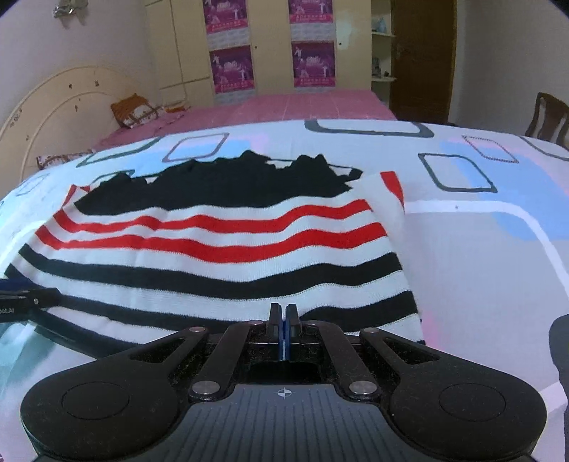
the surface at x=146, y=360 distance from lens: 2.6 inches.
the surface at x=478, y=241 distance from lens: 8.5 inches.
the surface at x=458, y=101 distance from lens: 98.7 inches.
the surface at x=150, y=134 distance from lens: 60.3 inches.
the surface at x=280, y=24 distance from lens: 73.4 inches.
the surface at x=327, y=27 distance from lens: 73.5 inches.
